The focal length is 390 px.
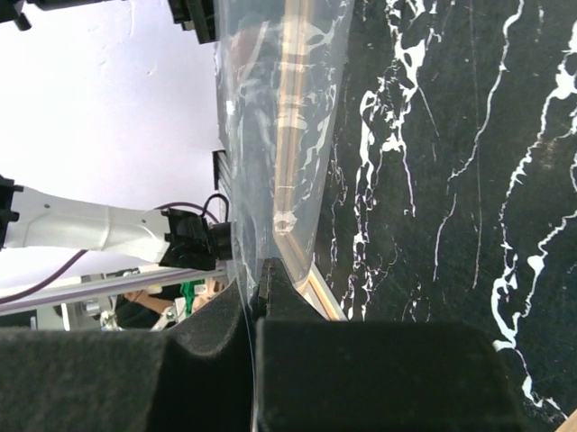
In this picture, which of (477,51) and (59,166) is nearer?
(477,51)

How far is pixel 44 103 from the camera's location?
71.8 centimetres

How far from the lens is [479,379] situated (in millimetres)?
31

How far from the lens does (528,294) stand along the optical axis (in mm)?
165

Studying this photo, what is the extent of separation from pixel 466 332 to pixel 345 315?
0.318 m

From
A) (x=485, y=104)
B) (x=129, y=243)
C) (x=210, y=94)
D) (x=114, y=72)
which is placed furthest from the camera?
(x=210, y=94)

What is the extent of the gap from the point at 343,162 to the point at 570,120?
177 millimetres

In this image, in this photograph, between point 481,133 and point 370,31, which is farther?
point 370,31

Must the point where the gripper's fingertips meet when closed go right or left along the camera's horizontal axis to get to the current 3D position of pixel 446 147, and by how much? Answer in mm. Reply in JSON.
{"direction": "right", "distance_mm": 91}

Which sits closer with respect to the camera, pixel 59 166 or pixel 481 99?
pixel 481 99

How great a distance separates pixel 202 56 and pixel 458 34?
672 mm

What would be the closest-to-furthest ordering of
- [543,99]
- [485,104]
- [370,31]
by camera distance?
[543,99] < [485,104] < [370,31]

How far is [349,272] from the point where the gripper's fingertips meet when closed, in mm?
188

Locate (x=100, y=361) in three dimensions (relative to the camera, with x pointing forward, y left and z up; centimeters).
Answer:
(3.1, 1.5, -1.2)

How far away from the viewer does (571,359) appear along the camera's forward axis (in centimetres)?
15.1

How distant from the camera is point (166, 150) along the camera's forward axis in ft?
2.740

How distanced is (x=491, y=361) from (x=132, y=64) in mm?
826

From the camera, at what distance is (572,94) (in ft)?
0.455

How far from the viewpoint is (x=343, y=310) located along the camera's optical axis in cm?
34.5

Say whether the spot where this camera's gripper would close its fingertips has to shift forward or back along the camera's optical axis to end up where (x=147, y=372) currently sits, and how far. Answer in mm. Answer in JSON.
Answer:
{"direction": "back", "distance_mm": 114}

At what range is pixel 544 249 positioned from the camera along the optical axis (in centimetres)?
15.6

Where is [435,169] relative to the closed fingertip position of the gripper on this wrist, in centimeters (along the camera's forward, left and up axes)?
(6.1, -8.9, 4.4)

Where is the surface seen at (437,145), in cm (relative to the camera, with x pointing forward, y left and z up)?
(20.6, -7.8, 3.7)

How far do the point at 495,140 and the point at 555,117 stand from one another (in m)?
0.028

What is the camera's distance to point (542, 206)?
155mm

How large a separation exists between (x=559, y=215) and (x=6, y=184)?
0.538m

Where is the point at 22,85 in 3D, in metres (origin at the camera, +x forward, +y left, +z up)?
(0.692, 0.481, 0.237)
